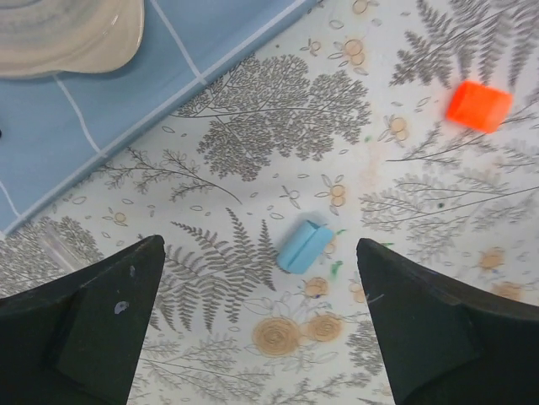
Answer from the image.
> To push the plate at <47, 35> off the nearer of the photo's left and right edges, which side of it do I poke, right or left?
right
> Counting sideways only, which of the blue cap at <306, 245> or the bright orange cap at <480, 107> sits farther from the left side of the frame?
the bright orange cap
> Which half of the frame is the better place to drop a tool that must not touch the bright orange cap at <480, 107>, right or left?
left
